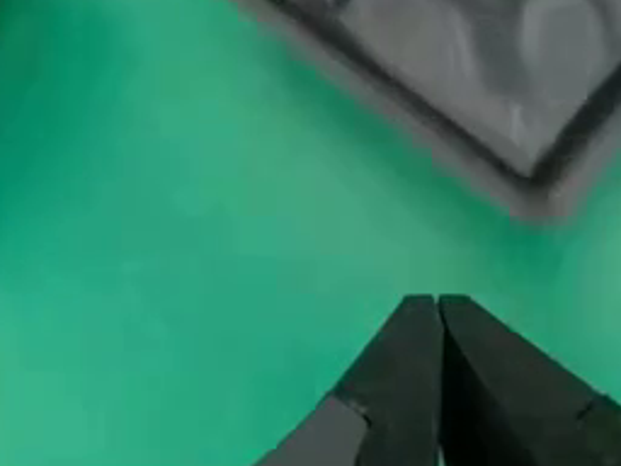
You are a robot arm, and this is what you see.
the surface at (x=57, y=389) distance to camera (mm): 208
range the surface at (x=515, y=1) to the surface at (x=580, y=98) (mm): 29
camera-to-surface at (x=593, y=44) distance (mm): 181
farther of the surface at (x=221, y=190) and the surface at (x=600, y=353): surface at (x=221, y=190)
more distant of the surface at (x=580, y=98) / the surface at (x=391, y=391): surface at (x=580, y=98)
